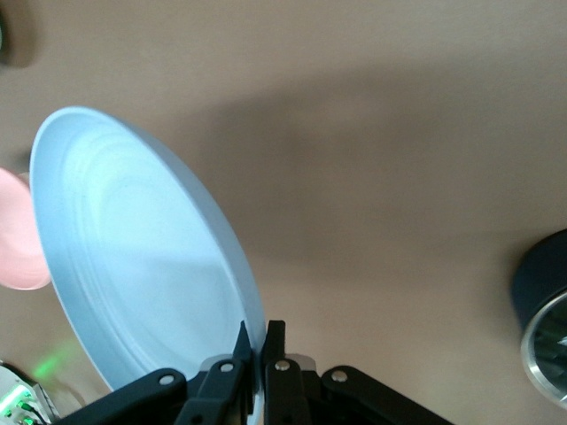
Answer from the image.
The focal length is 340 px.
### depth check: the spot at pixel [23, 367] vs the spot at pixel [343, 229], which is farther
The spot at pixel [23, 367].

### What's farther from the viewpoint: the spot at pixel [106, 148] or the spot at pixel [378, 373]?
The spot at pixel [378, 373].

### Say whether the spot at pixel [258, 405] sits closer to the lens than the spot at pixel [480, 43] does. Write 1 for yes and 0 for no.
1

